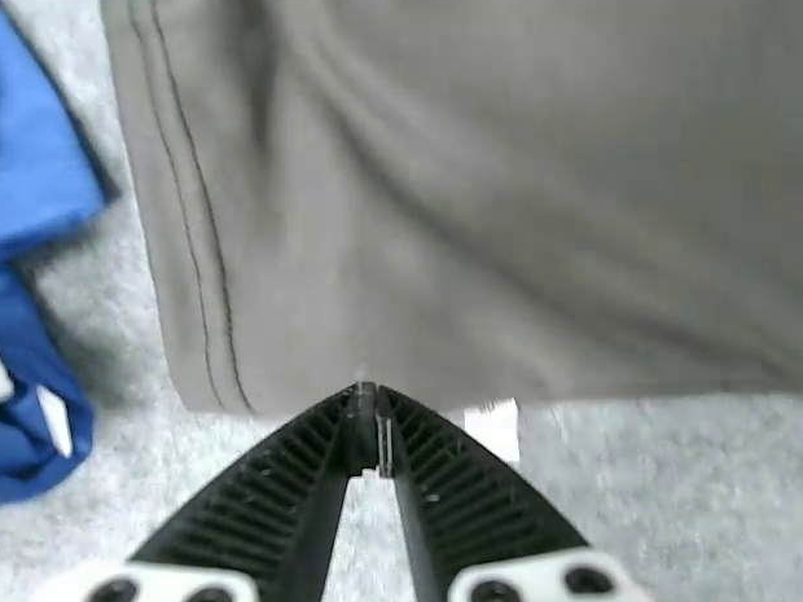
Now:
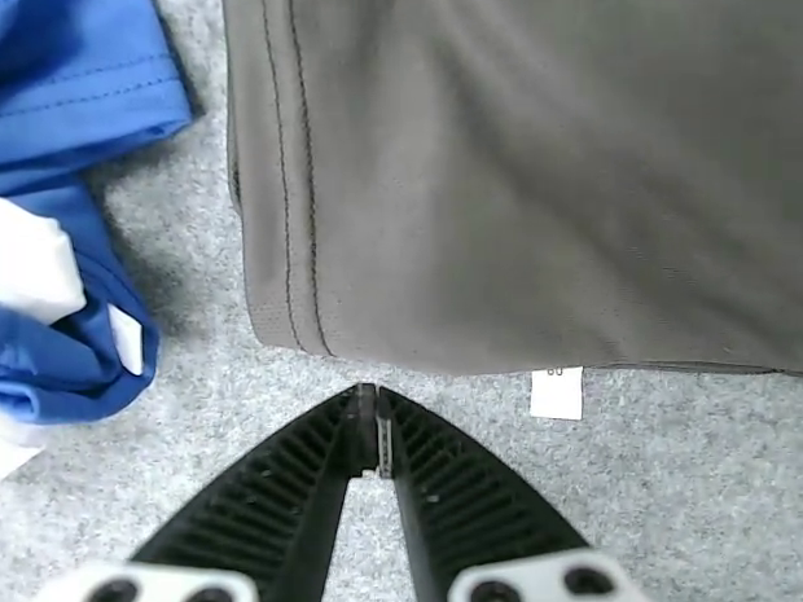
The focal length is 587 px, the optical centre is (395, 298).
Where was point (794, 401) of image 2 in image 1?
[740, 421]
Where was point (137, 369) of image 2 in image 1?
[67, 447]
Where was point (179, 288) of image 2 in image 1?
[114, 361]
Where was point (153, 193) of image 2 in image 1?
[81, 274]
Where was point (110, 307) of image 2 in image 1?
[39, 389]
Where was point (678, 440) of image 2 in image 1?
[627, 470]
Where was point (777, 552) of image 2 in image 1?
[748, 573]
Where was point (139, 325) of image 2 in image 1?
[64, 404]
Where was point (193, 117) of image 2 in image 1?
[107, 200]
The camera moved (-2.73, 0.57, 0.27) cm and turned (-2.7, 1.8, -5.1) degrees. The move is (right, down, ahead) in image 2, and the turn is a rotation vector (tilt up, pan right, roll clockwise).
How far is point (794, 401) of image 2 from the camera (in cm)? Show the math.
In image 1: (740, 421)
Lens distortion: small
Corrected for the turn = (740, 421) rotated by (2.7, -1.8, 5.1) degrees = (702, 419)
Shift in x = 702 - 794 = -92 px
Pixels from centre = 702 - 395 = 307 px
Depth = (focal length * move right - pixels from centre * move ahead) / shift = (587 * (-2.73) - 307 * 0.27) / (-92) = (-1602.51 - 82.89) / (-92) = -1685.4 / (-92) = 18.3 cm
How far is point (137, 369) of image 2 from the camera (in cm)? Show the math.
In image 1: (67, 447)
Lens distortion: small
Corrected for the turn = (67, 447) rotated by (2.7, -1.8, 5.1) degrees = (35, 390)
Shift in x = 35 - 137 = -102 px
Pixels from centre = 35 - 395 = -360 px
Depth = (focal length * move right - pixels from centre * move ahead) / shift = (587 * (-2.73) - (-360) * 0.27) / (-102) = (-1602.51 - (-97.2)) / (-102) = -1505.31 / (-102) = 14.8 cm
